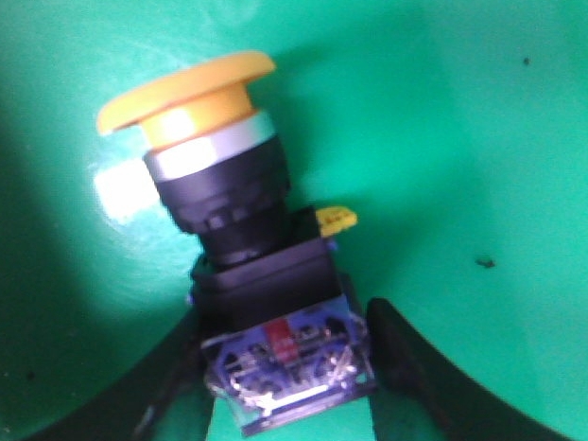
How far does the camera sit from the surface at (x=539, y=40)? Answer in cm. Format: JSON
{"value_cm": 12.2}
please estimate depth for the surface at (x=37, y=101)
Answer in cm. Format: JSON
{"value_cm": 12.0}
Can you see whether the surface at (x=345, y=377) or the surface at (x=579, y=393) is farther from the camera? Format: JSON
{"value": "surface at (x=579, y=393)"}
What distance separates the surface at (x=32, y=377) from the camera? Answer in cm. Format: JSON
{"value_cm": 13.4}
